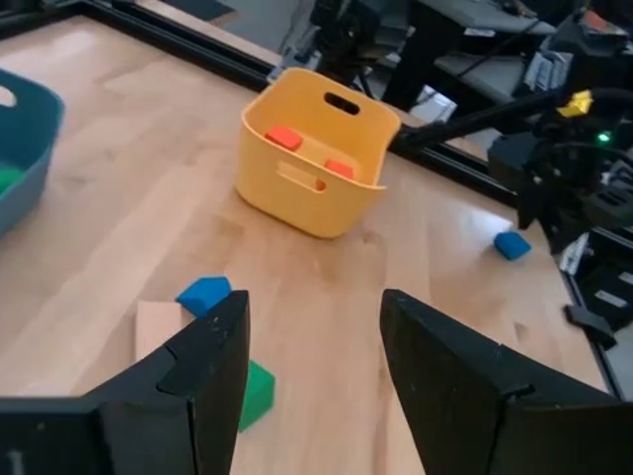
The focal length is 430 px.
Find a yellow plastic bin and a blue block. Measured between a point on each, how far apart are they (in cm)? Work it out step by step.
Yellow plastic bin: pixel (344, 124), depth ≈ 51.8 cm
Blue block: pixel (210, 289), depth ≈ 30.0 cm
Difference in the image plane ≈ 21.9 cm
Depth difference = 51.8 - 30.0 = 21.8 cm
Total distance = √(difference in the image plane² + depth difference²) = √(21.9² + 21.8²) = 30.9 cm
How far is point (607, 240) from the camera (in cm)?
59.8
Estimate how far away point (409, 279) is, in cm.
41.3
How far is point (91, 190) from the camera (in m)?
0.35
